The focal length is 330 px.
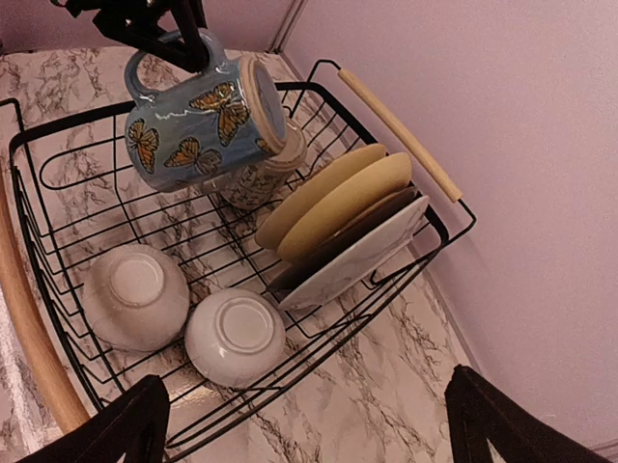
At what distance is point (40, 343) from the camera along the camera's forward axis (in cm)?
12.8

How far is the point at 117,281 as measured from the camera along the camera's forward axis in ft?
0.882

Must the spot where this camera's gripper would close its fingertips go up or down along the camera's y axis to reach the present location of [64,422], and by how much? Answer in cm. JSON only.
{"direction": "down", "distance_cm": 4.4}

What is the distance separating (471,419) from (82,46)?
815 mm

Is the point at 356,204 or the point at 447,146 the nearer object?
the point at 356,204

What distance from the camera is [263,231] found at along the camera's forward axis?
34.6 cm

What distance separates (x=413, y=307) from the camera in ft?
1.740

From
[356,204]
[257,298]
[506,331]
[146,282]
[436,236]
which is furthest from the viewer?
[436,236]

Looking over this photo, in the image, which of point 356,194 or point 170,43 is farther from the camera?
point 356,194

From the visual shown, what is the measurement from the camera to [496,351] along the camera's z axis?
1.662 ft

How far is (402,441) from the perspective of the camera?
386 millimetres

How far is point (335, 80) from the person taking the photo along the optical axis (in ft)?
2.344

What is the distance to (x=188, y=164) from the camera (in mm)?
236

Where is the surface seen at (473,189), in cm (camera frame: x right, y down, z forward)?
(29.0, -6.7, 50.8)

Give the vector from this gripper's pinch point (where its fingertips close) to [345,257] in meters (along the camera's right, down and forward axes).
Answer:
(0.034, -0.028, 0.185)

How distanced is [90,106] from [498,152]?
0.675 m

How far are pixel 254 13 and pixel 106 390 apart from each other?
0.871m

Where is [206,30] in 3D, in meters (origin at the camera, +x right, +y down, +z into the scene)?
(-0.071, -0.147, 0.210)

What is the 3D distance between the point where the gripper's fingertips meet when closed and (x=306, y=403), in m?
0.318

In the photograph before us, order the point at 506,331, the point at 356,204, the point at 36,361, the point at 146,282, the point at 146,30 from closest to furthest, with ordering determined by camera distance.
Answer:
1. the point at 36,361
2. the point at 146,30
3. the point at 146,282
4. the point at 356,204
5. the point at 506,331

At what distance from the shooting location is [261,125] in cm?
21.9

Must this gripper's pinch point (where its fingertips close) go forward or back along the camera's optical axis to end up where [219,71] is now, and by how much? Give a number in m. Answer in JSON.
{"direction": "forward", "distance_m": 0.117}

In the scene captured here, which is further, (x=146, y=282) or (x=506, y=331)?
(x=506, y=331)

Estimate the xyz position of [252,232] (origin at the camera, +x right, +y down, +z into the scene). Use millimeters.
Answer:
(-68, 5, 459)

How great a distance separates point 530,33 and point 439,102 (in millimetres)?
207

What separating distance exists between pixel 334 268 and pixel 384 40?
0.527 metres

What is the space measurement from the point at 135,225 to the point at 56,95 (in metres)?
0.311
